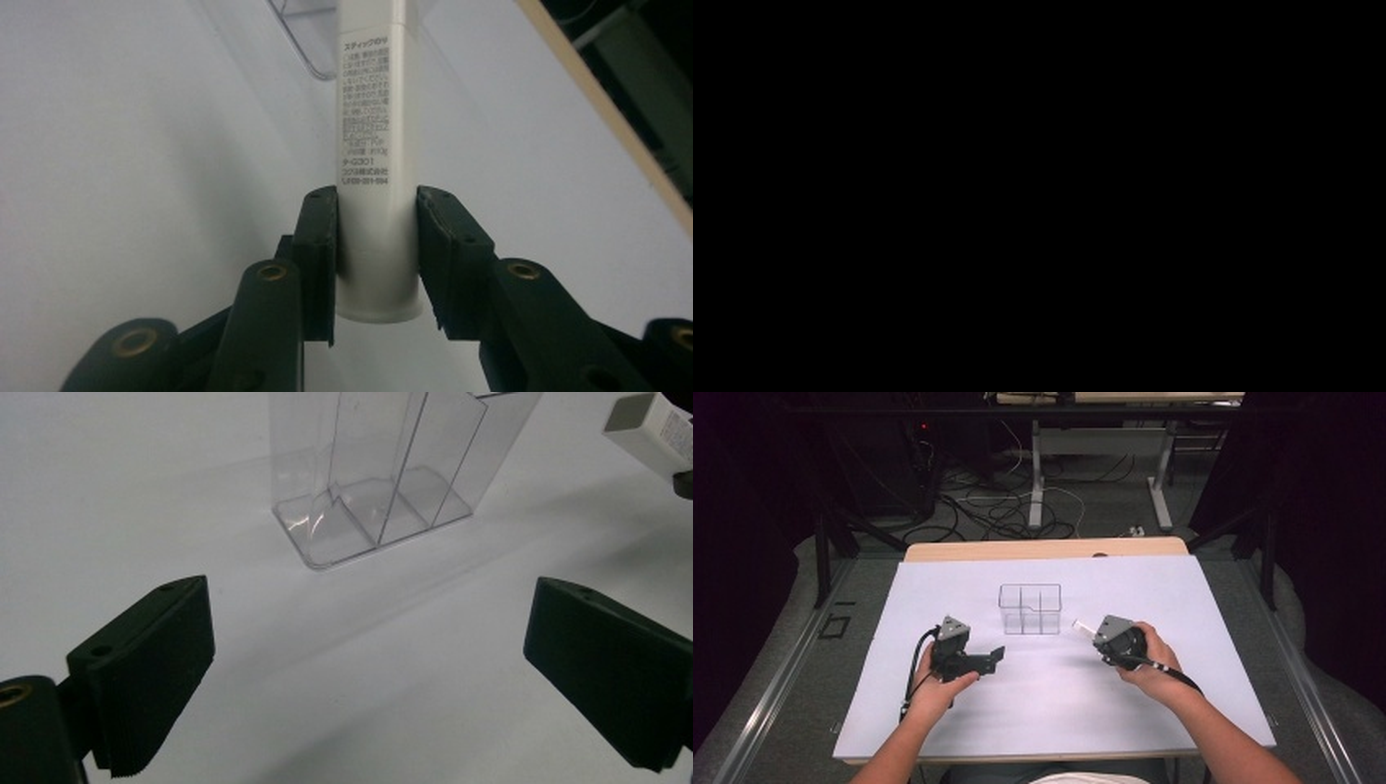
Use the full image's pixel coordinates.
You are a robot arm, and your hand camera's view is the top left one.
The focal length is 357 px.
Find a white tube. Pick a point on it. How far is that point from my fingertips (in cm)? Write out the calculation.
Where the fingertips would meet: at (373, 216), depth ≈ 11.2 cm
White tube: at (371, 154), depth ≈ 8.1 cm
Forward = object depth - fingertip depth = 8.1 - 11.2 = -3.1 cm
Right of the fingertips ≈ -0.3 cm
Down from the fingertips ≈ -1.6 cm
Straight-line distance = √(forward² + right² + down²) = √((-3.1)² + (-0.3)² + (-1.6)²) = 3.5 cm
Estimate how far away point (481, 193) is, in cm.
21.1
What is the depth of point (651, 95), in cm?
115.8
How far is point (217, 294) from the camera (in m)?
0.133
